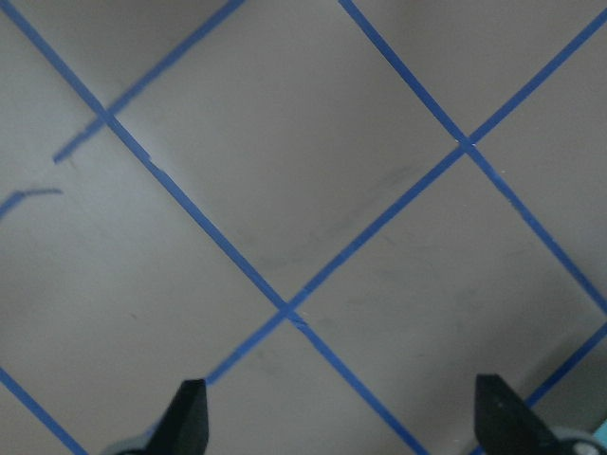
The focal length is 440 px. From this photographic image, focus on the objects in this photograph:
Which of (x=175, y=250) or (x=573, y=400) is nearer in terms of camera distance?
(x=175, y=250)

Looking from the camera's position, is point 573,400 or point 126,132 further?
point 573,400

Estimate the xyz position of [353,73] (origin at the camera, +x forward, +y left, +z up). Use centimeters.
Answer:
(41.8, -4.5, 14.6)

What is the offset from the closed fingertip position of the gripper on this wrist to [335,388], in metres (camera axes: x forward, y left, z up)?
(0.273, -0.017, -0.100)

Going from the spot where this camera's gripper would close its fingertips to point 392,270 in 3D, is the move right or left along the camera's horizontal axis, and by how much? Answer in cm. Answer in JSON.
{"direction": "right", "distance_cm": 7.3}

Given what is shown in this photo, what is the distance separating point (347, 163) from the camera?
1.385 ft

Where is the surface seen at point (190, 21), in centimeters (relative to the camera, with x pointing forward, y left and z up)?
(40.8, 10.7, 19.1)

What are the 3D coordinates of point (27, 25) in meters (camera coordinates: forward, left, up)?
(0.401, 0.255, 0.186)

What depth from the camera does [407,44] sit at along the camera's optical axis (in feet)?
1.38

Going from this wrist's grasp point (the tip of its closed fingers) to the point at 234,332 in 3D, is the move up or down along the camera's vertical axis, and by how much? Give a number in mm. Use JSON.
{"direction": "down", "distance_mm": 43}

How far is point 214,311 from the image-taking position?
16.66 inches

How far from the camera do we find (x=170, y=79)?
41.0cm

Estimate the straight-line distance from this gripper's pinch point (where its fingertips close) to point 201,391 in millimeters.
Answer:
50

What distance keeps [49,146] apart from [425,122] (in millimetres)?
353

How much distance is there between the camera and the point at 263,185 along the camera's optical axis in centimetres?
41.9

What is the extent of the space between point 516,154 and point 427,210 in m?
0.10

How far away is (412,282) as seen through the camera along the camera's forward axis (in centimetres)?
43.1

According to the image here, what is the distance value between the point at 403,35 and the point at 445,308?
0.875 ft

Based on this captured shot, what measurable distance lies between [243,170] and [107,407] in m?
0.26

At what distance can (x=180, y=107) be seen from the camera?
0.41m

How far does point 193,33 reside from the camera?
409 millimetres

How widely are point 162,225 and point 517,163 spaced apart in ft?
1.14

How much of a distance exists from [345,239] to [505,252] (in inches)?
6.28

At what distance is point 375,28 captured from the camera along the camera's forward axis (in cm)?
41.7
